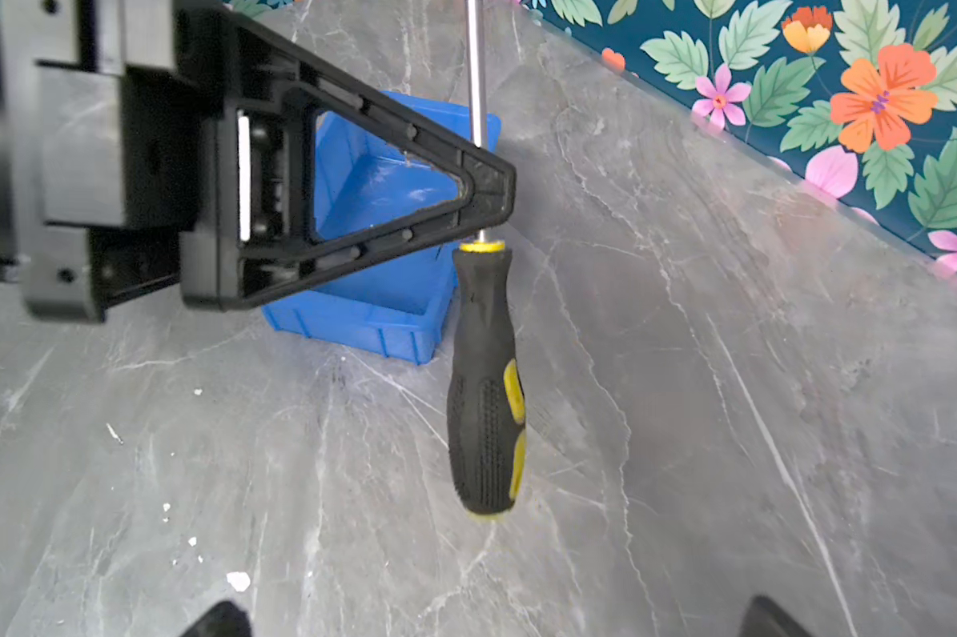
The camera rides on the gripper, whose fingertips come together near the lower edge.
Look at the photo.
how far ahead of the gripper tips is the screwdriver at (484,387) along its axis about 59 mm
